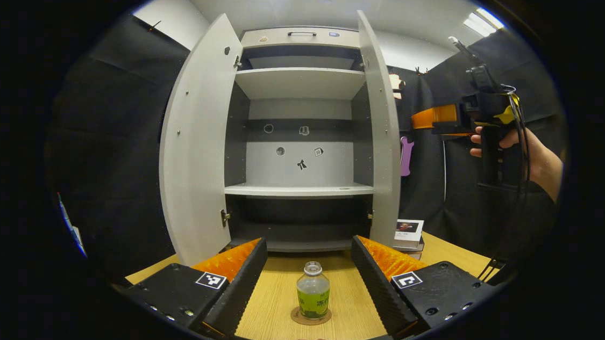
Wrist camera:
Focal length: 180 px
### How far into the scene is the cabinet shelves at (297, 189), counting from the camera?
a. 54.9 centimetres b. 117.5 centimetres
a

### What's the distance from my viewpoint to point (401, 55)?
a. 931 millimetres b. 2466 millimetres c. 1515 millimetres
a

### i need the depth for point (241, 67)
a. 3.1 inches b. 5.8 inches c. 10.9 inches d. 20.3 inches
d

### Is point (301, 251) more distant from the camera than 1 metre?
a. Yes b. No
b

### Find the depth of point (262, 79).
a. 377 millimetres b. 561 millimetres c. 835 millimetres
b

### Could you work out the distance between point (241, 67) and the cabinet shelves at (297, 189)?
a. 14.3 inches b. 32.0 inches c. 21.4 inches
c

